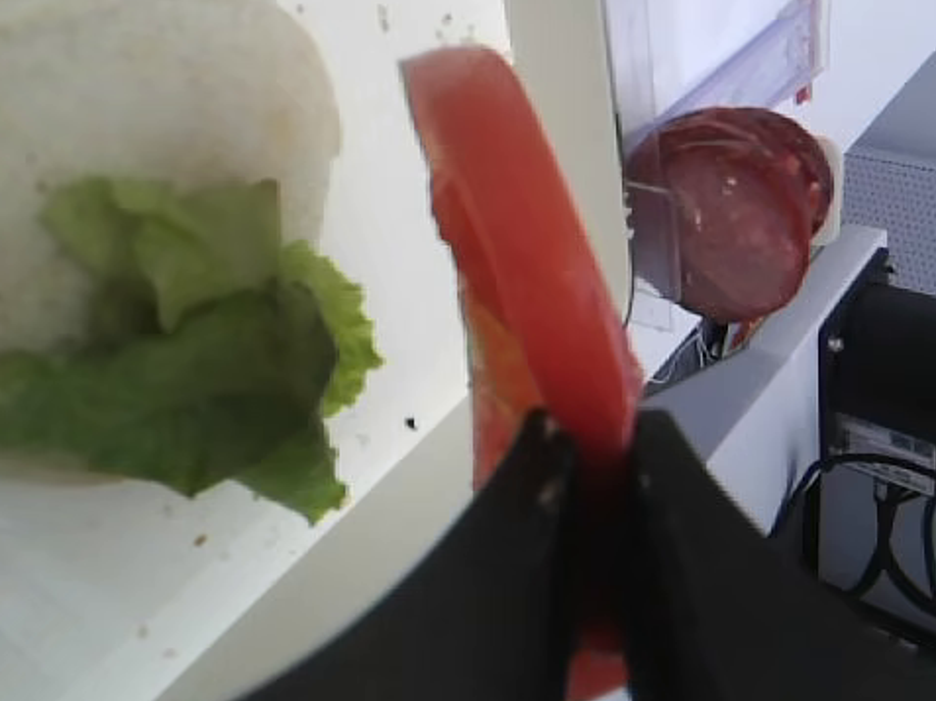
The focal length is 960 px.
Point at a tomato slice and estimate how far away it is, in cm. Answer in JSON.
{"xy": [548, 346], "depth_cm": 10.4}
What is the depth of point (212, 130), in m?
0.16
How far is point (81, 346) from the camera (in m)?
0.15
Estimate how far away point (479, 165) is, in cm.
10.6
